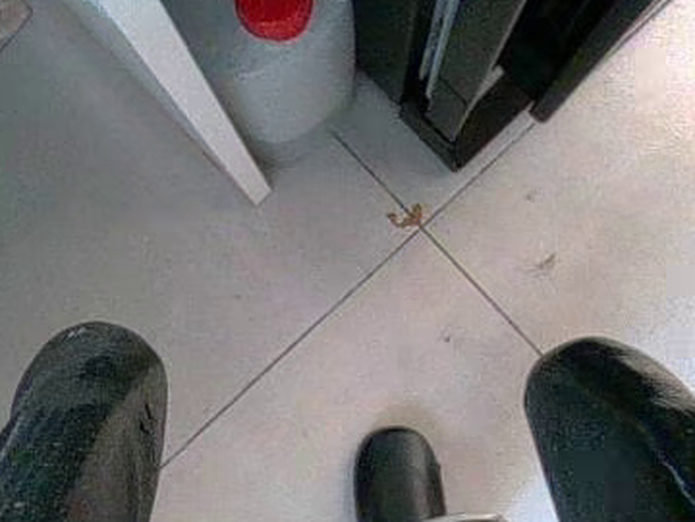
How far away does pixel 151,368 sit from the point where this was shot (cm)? 9.2 cm.
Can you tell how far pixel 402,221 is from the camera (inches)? 25.9 in.
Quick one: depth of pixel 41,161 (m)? 0.680 m.
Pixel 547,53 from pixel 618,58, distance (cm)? 14.7 cm.
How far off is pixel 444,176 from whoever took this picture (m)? 0.660 m.
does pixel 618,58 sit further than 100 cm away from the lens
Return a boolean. False
